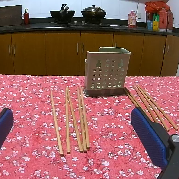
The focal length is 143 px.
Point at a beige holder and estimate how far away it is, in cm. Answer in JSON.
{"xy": [105, 73], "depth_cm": 42.0}
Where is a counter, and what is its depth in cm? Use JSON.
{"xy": [27, 173], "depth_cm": 18.7}
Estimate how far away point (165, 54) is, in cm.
167.3
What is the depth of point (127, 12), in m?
2.003
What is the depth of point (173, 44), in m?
1.633
